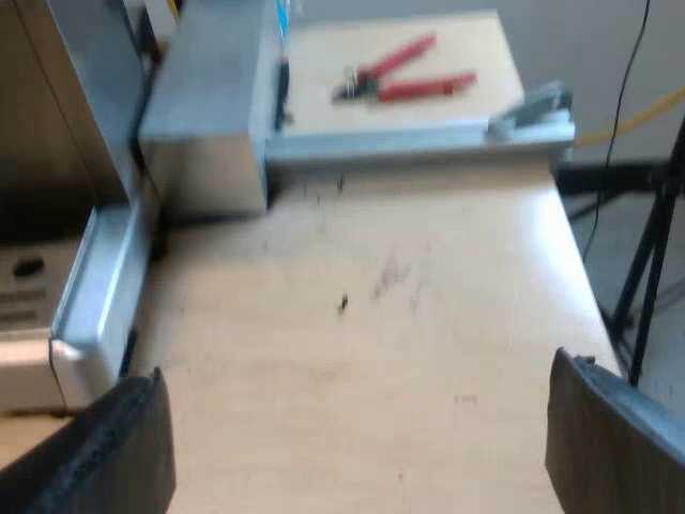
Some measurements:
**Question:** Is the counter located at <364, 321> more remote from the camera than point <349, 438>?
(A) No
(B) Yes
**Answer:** B

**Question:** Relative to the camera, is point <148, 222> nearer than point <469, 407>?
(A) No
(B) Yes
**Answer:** A

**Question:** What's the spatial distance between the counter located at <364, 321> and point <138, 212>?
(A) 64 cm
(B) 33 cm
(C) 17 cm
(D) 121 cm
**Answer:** C

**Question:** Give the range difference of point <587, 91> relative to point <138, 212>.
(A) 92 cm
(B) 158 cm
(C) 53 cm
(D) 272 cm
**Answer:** A

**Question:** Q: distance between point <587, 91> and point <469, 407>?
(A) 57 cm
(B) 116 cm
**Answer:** B

